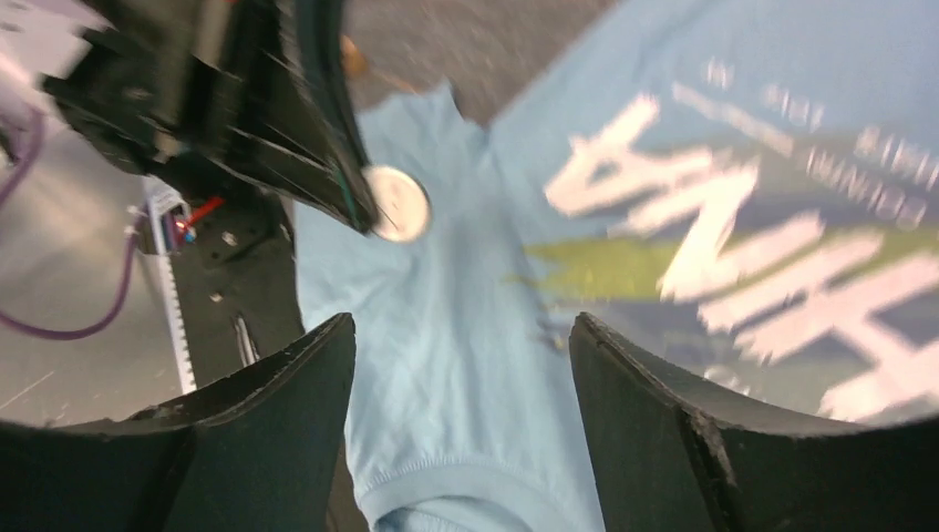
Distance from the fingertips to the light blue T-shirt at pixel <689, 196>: 245 millimeters.
